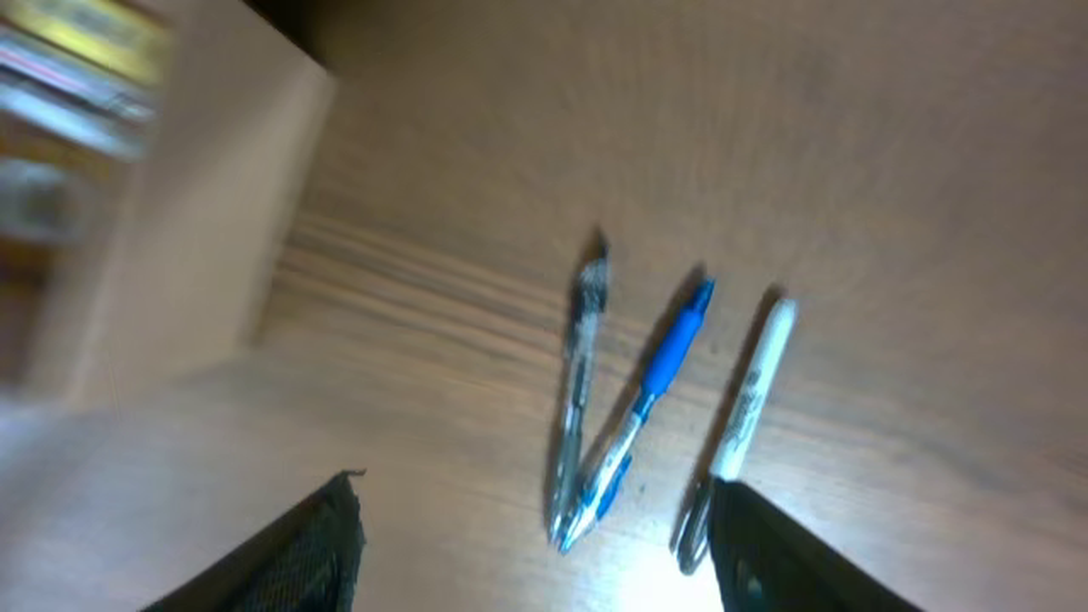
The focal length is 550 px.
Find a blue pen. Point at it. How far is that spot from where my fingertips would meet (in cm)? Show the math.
Where the fingertips would meet: pixel (537, 506), depth ≈ 9.5 cm
Blue pen: pixel (602, 481), depth ≈ 26.2 cm
Forward = object depth − fingertip depth = 26.2 − 9.5 = 16.7 cm
Right of the fingertips ≈ 3.0 cm
Down from the fingertips ≈ 5.0 cm
Total distance = √(forward² + right² + down²) = √(16.7² + 3.0² + 5.0²) = 17.7 cm
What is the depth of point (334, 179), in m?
0.250
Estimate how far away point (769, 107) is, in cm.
24.7
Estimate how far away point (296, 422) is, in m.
0.263
